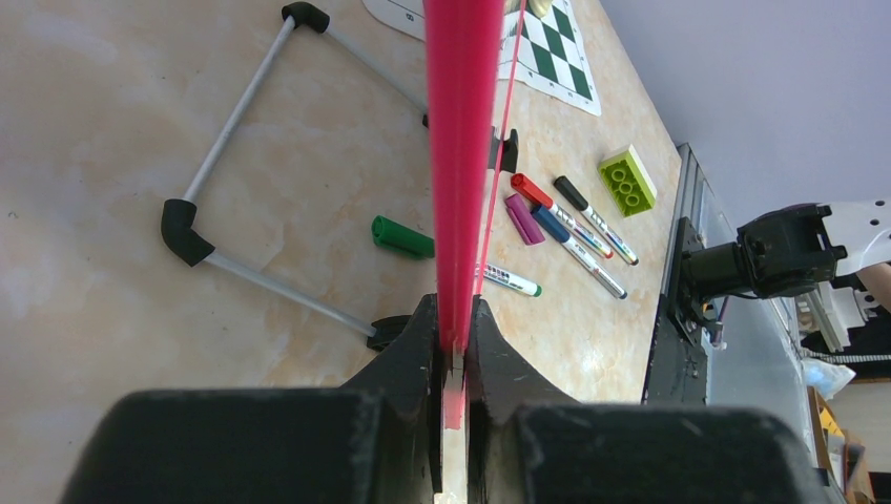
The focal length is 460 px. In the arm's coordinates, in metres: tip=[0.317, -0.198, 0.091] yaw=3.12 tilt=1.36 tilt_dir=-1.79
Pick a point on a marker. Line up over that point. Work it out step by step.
Marker: at (564, 186)
Where the gripper would land: (329, 349)
Offset right in the picture: about 0.202 m
Offset up in the picture: about 0.170 m
Picture right, in the arm's axes = (cos(yaw), sin(yaw)) = (cos(3.12), sin(3.12)) = (-1.000, 0.022)
Picture up, in the arm's axes = (-sin(yaw), cos(yaw)) = (-0.022, -1.000)
Move = offset right * picture right + offset up * picture up = 0.202 * (-1.000, 0.022) + 0.170 * (-0.022, -1.000) = (-0.206, -0.166) m
Goal = tip + move = (0.317, -0.198) + (-0.206, -0.166) = (0.111, -0.364) m
Length of the move = sqrt((-0.206)^2 + (-0.166)^2) = 0.265 m
Lined up to begin with (within 0.02 m)? 0.265 >= 0.02, so no
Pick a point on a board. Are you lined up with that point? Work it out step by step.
Board: at (552, 60)
Where the gripper would land: (329, 349)
Offset right in the picture: about 0.209 m
Offset up in the picture: about 0.325 m
Picture right, in the arm's axes = (cos(yaw), sin(yaw)) = (cos(3.12), sin(3.12)) = (-1.000, 0.022)
Picture up, in the arm's axes = (-sin(yaw), cos(yaw)) = (-0.022, -1.000)
Move = offset right * picture right + offset up * picture up = 0.209 * (-1.000, 0.022) + 0.325 * (-0.022, -1.000) = (-0.216, -0.320) m
Goal = tip + move = (0.317, -0.198) + (-0.216, -0.320) = (0.101, -0.518) m
Length of the move = sqrt((-0.216)^2 + (-0.320)^2) = 0.386 m
Lined up (within 0.02 m)? 0.386 >= 0.02, so no
